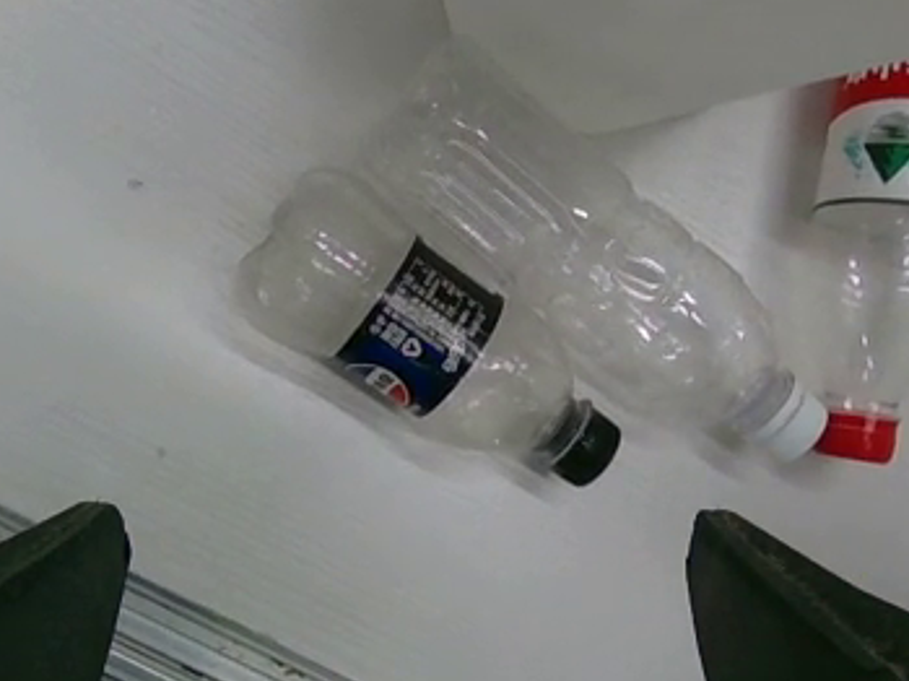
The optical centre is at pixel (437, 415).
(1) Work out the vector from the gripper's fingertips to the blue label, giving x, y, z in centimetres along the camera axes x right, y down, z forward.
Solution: [0.4, -5.0, 20.8]
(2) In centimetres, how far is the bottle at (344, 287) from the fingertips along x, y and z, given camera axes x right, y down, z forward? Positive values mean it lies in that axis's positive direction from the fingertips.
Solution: [-2.7, -6.1, 20.4]
